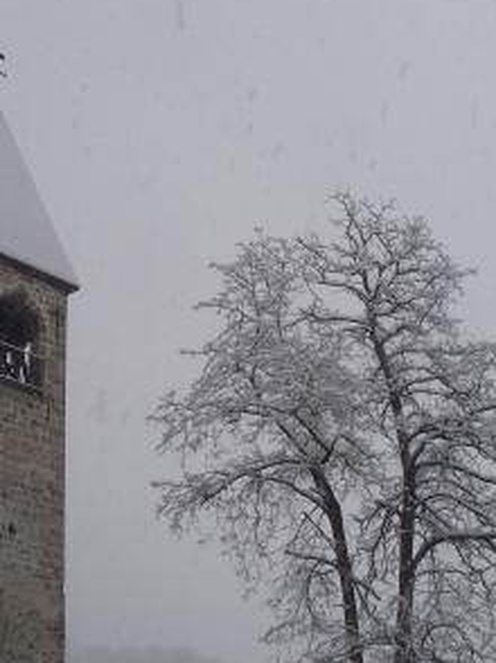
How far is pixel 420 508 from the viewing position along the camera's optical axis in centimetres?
2006

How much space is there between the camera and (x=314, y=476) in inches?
809

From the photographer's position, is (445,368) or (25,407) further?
(25,407)

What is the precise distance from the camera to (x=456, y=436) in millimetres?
20083

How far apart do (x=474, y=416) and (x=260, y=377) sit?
12.6ft

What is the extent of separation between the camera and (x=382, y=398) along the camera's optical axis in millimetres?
20761

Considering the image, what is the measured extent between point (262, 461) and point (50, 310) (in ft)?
32.3

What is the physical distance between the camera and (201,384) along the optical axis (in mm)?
21547

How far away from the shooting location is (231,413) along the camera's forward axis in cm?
2107

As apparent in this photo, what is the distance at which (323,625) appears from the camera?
65.4 feet

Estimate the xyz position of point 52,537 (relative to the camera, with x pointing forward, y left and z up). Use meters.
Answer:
(25.99, 4.35, -4.59)

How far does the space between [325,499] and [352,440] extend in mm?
1186

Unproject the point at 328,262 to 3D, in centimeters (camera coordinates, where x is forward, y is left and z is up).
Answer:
(2220, -153, 132)

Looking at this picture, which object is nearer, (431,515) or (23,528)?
(431,515)

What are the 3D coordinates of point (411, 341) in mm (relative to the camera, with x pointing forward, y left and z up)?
(21423, -2998, -179)

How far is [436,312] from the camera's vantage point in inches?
855

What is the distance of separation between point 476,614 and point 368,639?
85.5 inches

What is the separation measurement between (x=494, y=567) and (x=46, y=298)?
13.5 m

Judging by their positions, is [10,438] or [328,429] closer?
[328,429]

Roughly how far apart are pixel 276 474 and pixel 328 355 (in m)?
2.31

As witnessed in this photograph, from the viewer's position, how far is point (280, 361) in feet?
68.0
